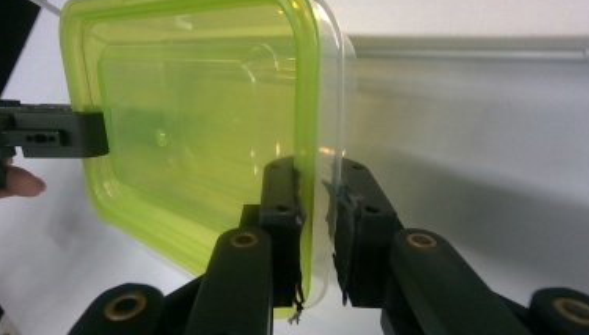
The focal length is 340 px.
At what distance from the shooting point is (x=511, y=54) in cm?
14.2

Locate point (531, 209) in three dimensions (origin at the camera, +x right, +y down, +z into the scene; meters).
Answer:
(0.086, 0.015, 0.127)

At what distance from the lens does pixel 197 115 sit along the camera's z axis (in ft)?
0.53

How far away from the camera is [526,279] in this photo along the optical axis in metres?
0.12

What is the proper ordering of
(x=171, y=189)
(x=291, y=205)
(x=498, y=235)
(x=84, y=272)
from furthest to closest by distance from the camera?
(x=84, y=272) → (x=171, y=189) → (x=498, y=235) → (x=291, y=205)

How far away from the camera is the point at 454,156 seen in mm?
145

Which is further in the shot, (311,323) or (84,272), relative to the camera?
(84,272)

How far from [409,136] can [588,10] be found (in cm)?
7.2

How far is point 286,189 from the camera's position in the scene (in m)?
0.09

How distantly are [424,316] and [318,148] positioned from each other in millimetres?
49

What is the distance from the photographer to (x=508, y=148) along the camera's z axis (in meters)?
0.14

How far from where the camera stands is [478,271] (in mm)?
130

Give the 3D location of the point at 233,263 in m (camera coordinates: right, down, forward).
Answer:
(-0.011, 0.018, 0.063)

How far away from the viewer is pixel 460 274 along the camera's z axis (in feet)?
0.20

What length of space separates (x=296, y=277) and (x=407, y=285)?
25mm

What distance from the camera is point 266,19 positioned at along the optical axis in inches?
4.76

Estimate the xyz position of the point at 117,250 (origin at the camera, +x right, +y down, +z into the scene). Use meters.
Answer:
(-0.126, 0.059, 0.235)

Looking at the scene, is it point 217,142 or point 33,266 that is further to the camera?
point 33,266

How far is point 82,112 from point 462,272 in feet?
0.59

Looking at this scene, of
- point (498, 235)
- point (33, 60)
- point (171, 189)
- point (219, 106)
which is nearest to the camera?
point (498, 235)

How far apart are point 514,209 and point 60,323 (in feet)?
0.99

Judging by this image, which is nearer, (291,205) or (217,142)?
(291,205)

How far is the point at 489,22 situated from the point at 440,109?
37 millimetres
